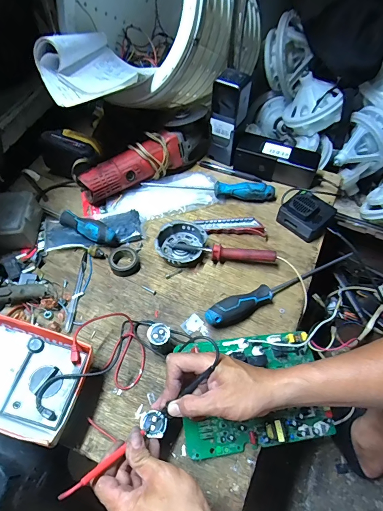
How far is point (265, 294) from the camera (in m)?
0.521
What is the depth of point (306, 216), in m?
0.582
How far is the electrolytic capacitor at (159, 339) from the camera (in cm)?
48.5
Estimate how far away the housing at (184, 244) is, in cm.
58.1
